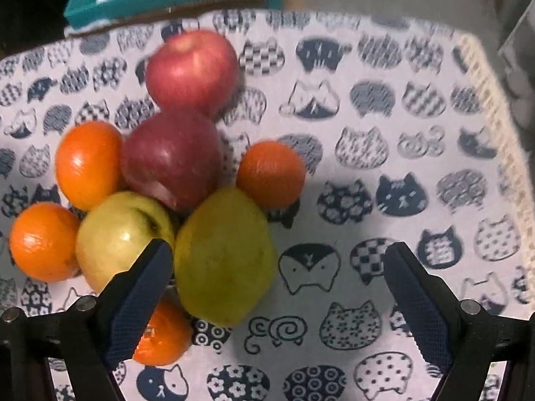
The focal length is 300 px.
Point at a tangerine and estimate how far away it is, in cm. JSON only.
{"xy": [271, 171], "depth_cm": 18.0}
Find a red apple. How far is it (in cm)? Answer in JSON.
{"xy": [194, 70], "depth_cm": 18.2}
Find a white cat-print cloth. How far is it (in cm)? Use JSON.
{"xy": [322, 384], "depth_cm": 15.5}
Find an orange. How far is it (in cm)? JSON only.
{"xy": [44, 235], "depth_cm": 14.6}
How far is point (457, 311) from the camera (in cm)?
6.7
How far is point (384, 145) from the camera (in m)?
0.224
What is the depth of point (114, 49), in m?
0.251
